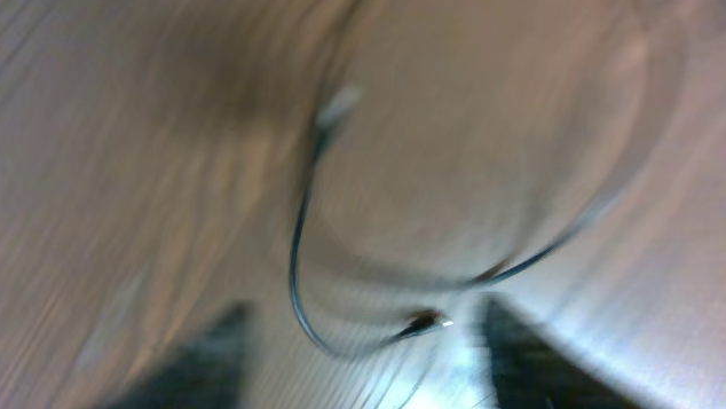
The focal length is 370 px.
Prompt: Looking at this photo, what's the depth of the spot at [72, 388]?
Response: 26.2 centimeters

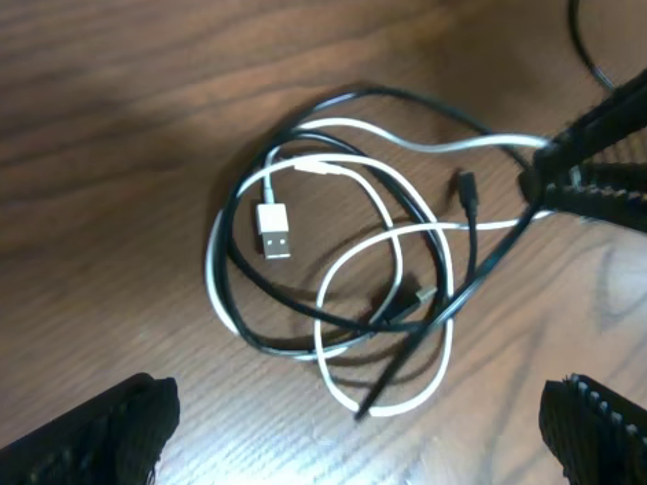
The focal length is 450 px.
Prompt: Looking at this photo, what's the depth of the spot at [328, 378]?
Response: 21.1 centimeters

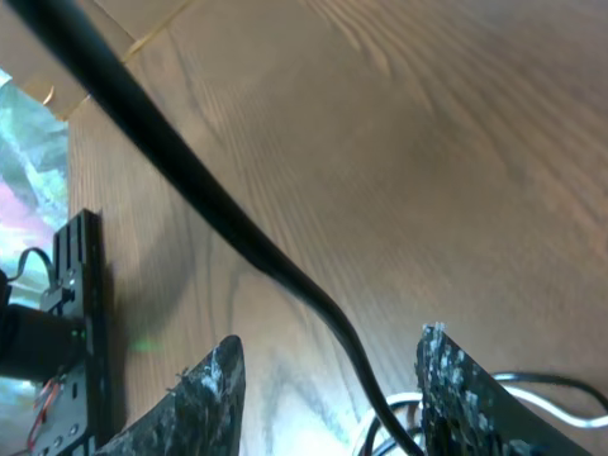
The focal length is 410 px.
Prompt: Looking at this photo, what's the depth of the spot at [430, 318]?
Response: 26.3 centimeters

